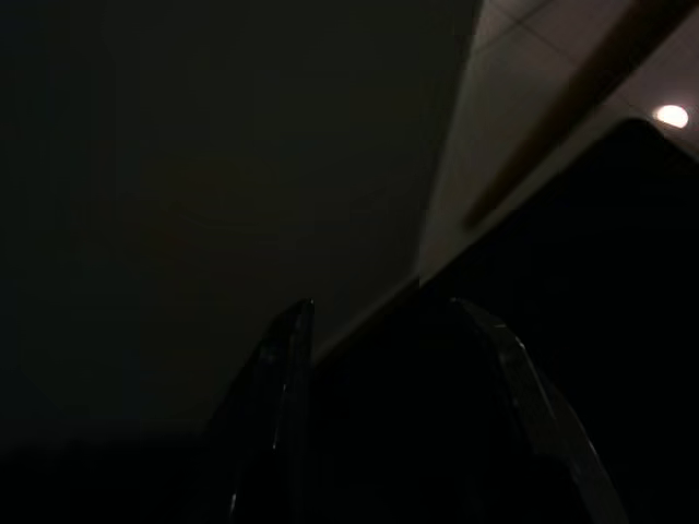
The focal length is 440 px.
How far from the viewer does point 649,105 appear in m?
0.87

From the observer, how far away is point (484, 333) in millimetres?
92

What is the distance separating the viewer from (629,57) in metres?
0.39

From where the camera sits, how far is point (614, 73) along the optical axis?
0.41 metres

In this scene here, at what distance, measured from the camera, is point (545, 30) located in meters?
0.94

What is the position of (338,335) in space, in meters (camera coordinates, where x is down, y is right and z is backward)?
(0.123, -0.015, -0.700)

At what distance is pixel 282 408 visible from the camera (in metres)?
0.08

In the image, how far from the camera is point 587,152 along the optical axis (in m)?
0.83

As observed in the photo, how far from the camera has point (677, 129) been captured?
0.85 m

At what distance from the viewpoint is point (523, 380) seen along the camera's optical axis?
0.08 m
